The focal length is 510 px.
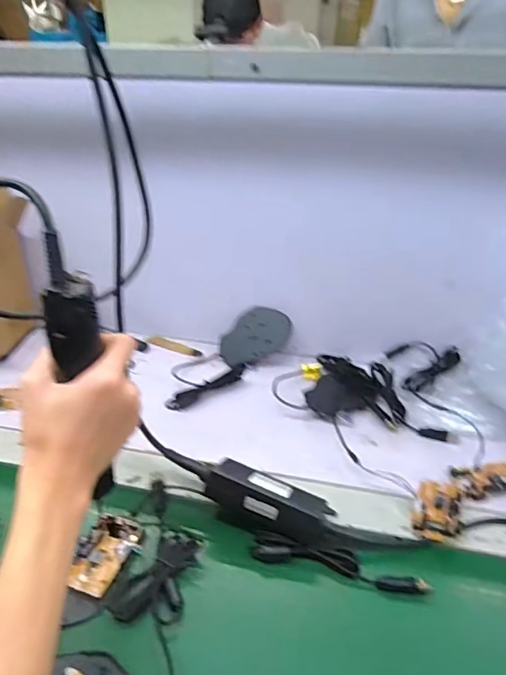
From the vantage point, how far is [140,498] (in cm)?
53.5

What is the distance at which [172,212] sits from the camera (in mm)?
772

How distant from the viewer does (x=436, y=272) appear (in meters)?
0.709

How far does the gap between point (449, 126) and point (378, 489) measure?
0.489 meters

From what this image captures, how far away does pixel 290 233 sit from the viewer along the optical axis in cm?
79.1

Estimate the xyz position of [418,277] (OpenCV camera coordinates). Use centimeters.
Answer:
(23.6, -8.5, 72.4)

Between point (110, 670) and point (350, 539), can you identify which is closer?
point (110, 670)

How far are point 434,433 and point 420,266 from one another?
0.803ft

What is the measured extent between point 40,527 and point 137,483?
0.215m

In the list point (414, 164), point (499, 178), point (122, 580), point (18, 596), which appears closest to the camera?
point (18, 596)

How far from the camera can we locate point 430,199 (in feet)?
2.342

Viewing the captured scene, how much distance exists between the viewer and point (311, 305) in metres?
0.793

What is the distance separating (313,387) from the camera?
66.9 centimetres

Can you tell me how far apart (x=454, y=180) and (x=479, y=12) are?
2.869 ft

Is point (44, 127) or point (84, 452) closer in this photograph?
point (84, 452)

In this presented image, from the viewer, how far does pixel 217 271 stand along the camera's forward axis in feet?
2.648

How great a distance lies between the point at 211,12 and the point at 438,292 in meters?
1.178

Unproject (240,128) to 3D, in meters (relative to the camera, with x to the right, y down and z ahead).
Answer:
(-0.018, -0.311, 0.757)

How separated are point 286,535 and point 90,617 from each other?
18.1cm

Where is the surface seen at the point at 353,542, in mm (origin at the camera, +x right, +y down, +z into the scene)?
(94, 193, 477)

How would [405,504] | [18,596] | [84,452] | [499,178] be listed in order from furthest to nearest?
[499,178], [405,504], [84,452], [18,596]

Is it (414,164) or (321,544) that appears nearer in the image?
(321,544)

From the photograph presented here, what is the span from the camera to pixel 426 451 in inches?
23.71
